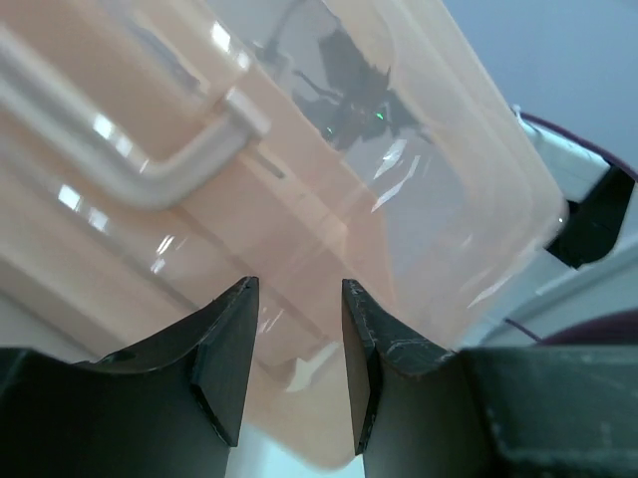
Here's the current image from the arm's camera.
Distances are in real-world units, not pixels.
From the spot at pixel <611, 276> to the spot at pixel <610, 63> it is 352 mm.
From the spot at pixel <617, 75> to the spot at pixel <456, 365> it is 789 mm.
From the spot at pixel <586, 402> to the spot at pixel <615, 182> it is 516 mm.
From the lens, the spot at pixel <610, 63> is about 605 mm away.
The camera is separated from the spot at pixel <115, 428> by 51 mm.
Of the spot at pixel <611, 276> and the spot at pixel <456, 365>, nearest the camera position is the spot at pixel <456, 365>.
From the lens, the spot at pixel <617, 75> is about 610 mm away.
